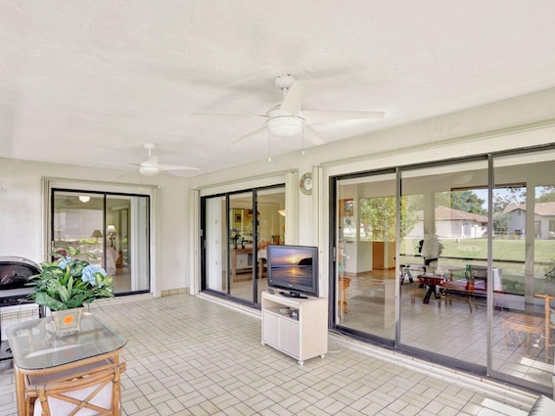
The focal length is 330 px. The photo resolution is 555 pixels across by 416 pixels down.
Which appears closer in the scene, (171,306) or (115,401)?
(115,401)

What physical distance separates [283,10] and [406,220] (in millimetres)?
2894

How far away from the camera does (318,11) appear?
1.67m

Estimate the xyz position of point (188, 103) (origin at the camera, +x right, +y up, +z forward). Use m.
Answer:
(-0.79, 0.93, 2.89)

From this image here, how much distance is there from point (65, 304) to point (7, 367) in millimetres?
1955

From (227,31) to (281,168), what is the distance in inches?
130

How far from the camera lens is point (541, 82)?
2591 millimetres

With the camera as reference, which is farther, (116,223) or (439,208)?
(116,223)

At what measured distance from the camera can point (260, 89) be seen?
260 cm

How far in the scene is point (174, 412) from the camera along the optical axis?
2.66 metres

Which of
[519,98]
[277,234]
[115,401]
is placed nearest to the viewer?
[115,401]

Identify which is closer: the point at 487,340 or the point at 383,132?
the point at 487,340

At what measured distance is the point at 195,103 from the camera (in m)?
2.89

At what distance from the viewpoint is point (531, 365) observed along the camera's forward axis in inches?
118

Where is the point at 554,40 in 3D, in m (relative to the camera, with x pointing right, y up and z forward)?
(1.62, 0.98, 1.99)

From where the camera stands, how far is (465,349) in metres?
3.55

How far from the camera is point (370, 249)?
4682mm

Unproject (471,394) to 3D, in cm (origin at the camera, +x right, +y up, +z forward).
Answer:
(170, -165, 297)

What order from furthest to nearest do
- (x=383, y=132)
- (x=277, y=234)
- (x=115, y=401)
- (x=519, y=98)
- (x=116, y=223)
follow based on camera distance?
(x=116, y=223) → (x=277, y=234) → (x=383, y=132) → (x=519, y=98) → (x=115, y=401)

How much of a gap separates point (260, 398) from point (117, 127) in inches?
123

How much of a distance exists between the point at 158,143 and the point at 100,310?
3423 millimetres

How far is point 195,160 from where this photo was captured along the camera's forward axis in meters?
5.46

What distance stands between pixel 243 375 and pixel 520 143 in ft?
10.9
